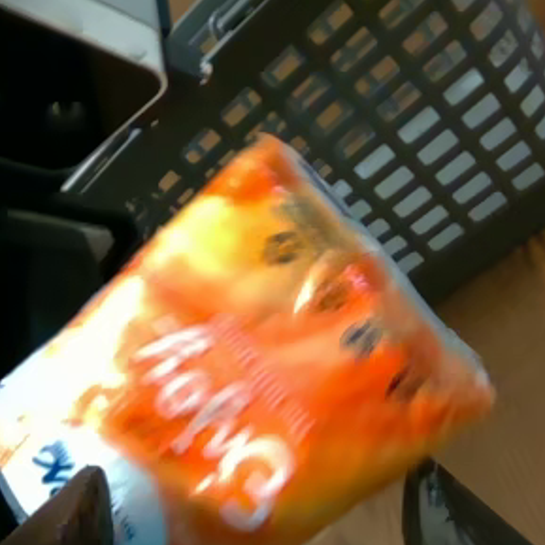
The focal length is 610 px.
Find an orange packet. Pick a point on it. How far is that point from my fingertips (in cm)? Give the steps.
Where the fingertips would meet: pixel (242, 512), depth ≈ 9.5 cm
Orange packet: pixel (255, 378), depth ≈ 9.3 cm
Forward = object depth − fingertip depth = 9.3 − 9.5 = -0.2 cm
Right of the fingertips ≈ 0.2 cm
Down from the fingertips ≈ -2.1 cm
Distance = √(forward² + right² + down²) = √((-0.2)² + 0.2² + (-2.1)²) = 2.1 cm
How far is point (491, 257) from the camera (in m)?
0.469
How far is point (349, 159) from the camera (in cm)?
40.1
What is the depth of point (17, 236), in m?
0.146
